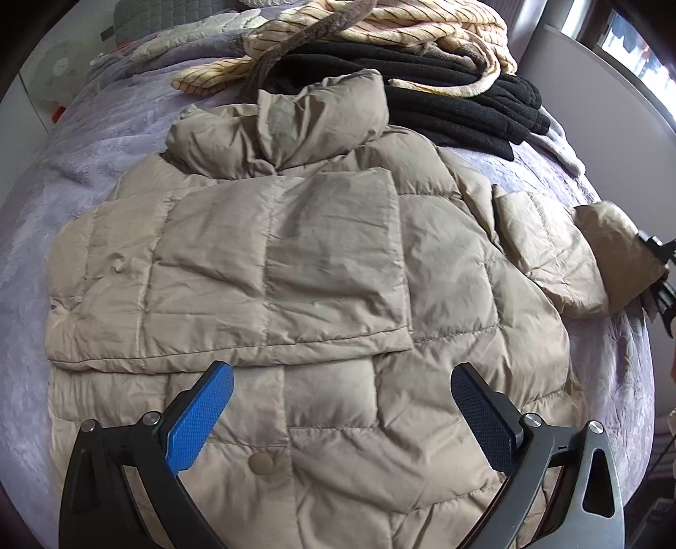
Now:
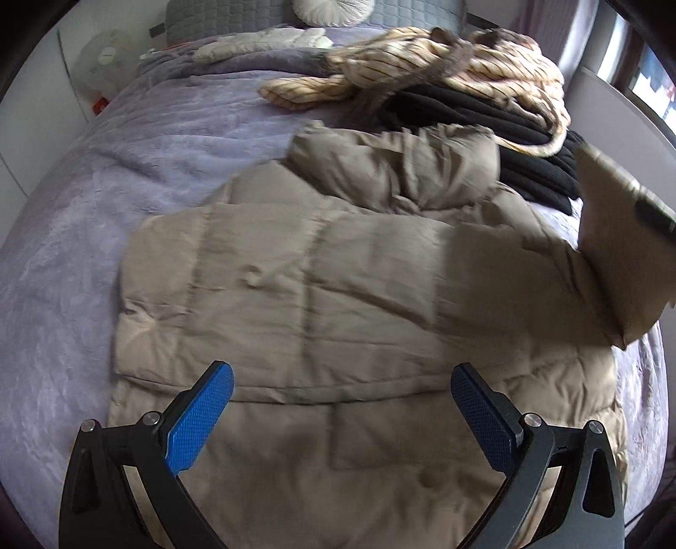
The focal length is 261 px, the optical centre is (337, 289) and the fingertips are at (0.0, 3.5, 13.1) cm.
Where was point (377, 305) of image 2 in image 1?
[205, 275]
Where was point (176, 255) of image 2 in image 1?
[76, 253]
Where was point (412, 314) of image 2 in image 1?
[238, 281]
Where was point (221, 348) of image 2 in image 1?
[92, 327]
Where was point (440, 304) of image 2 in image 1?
[268, 267]
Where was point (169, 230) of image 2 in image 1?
[72, 233]
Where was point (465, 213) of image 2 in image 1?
[334, 163]
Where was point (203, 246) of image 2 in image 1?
[91, 242]
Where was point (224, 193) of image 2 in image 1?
[116, 191]
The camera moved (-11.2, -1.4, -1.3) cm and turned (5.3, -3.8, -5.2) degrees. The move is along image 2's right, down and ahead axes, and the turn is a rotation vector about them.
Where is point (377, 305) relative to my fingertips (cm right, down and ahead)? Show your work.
Same point in image 1: (205, 275)
Lens distortion: too large to triangulate
Estimated depth ~ 17.8 cm
Right of the camera = (x - centre x) * depth / focal length = (377 - 337) * 17.8 / 261 = 2.7 cm
Down from the camera = (y - centre y) * depth / focal length = (305 - 289) * 17.8 / 261 = 1.1 cm
From the fingertips = (right, down, depth) - fingertips = (2.7, 1.1, 17.8) - (0.0, 3.5, 13.1) = (2.7, -2.4, 4.7) cm
Between the fingers? no
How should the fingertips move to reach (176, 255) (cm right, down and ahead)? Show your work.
Same point in image 1: (76, 253)
Lens distortion: too large to triangulate
Estimated depth ~ 19.7 cm
Right of the camera ~ -14.1 cm
Down from the camera ~ -3.0 cm
From the fingertips = (right, down, depth) - fingertips = (-14.1, -3.0, 19.7) - (0.0, 3.5, 13.1) = (-14.1, -6.5, 6.6) cm
Between the fingers? no
